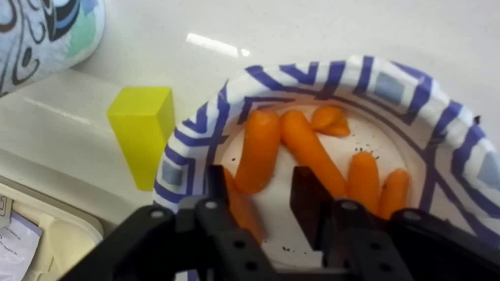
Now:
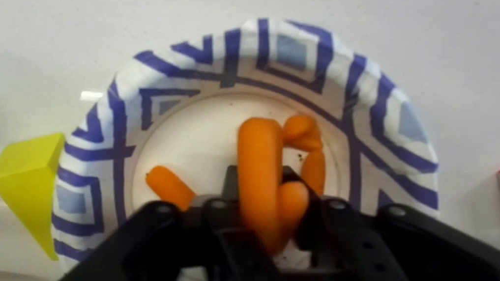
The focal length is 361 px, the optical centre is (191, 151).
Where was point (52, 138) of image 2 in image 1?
[163, 90]
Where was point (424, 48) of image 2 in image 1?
out of view
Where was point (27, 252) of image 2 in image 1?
[119, 177]
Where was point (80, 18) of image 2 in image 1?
out of view
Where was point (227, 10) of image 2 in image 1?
[351, 6]
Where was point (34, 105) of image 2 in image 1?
[153, 58]
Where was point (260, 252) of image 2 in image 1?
on the gripper
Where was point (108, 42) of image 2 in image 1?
[231, 15]
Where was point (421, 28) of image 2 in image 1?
out of view
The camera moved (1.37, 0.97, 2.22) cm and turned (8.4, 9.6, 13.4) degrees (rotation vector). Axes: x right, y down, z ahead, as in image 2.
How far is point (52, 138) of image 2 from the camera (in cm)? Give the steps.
In image 1: (163, 90)
Lens distortion: small
Corrected for the turn = (163, 90) rotated by (-8.4, -9.6, -13.4) degrees = (94, 158)
Parallax in x = 94 - 52 = 42 px
Pixels from centre = 94 - 191 = -97 px
Depth = (focal length * move right - pixels from centre * move ahead) / parallax = (361 * 1.37 - (-97) * 2.22) / 42 = (494.57 - (-215.34)) / 42 = 709.91 / 42 = 16.9 cm
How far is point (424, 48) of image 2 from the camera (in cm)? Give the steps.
In image 1: out of view, so can't triangulate
Estimated depth: about 15.4 cm
